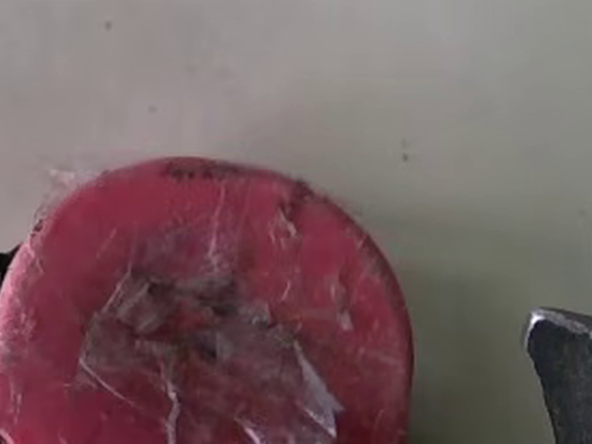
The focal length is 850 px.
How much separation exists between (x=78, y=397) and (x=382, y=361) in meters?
0.04

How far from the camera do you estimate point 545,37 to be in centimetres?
14.9

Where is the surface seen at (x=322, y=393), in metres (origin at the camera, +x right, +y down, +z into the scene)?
(0.003, 0.020, 0.101)

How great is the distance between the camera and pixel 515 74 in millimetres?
146

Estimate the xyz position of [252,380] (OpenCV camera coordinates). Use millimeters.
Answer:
(-5, 19, 100)

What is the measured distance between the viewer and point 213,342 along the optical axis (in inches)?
3.97

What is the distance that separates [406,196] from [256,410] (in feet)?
0.16

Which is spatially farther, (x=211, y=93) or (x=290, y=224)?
(x=211, y=93)

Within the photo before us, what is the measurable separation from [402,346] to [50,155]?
0.06m

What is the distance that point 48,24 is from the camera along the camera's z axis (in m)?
0.13

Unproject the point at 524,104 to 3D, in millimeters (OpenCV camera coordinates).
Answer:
(36, -19, 145)

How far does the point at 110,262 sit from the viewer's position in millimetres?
102

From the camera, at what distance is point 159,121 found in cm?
13.2

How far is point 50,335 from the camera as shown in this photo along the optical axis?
0.320 ft

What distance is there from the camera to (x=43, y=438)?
94 mm

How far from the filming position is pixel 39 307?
99 millimetres

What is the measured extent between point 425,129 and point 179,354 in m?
0.06

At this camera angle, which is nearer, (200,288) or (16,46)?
(200,288)

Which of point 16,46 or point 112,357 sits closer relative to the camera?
point 112,357

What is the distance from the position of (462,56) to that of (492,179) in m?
0.02
